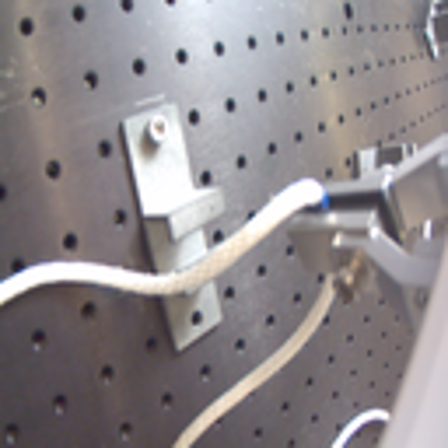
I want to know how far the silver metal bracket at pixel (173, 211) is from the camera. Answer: ~148 mm.
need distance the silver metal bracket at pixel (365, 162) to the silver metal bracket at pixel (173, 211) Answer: ~183 mm.
